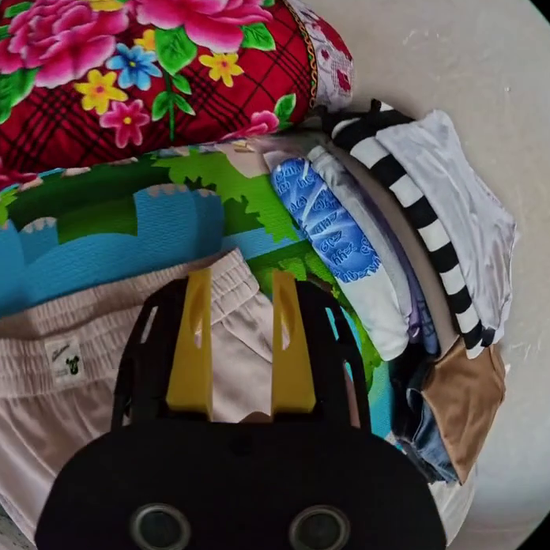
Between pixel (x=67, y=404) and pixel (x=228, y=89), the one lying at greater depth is pixel (x=228, y=89).
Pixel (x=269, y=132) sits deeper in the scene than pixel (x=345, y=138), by 22 centimetres.
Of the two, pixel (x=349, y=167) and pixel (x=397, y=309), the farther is pixel (x=397, y=309).
